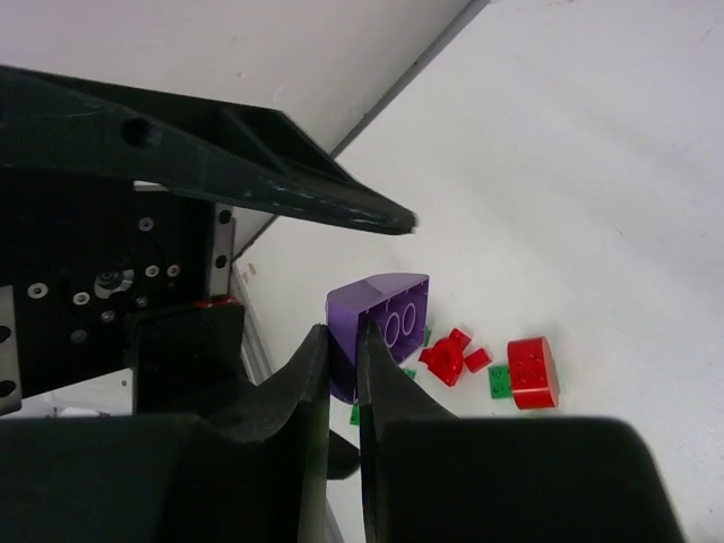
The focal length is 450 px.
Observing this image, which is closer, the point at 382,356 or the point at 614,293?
the point at 382,356

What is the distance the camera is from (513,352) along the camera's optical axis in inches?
15.85

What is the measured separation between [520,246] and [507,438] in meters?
0.480

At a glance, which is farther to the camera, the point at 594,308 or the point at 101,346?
the point at 594,308

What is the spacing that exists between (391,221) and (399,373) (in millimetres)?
51

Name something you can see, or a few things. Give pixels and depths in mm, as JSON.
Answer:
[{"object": "purple brick", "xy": [393, 318], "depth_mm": 158}]

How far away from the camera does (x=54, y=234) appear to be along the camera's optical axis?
0.453ft

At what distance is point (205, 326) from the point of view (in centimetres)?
19.2

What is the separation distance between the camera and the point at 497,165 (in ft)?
1.765

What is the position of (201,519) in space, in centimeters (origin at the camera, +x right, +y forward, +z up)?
(-1.2, 3.2, -1.8)

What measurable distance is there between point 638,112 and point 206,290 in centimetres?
47.7

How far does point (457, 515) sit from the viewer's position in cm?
3.0

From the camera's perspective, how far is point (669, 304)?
1.263ft

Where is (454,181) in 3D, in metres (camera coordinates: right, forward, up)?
(0.114, 0.565, 0.118)

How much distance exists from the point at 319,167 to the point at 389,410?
10.4cm

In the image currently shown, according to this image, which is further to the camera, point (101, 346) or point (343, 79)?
point (343, 79)

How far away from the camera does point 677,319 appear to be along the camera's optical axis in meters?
0.378

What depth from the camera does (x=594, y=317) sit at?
41.6cm
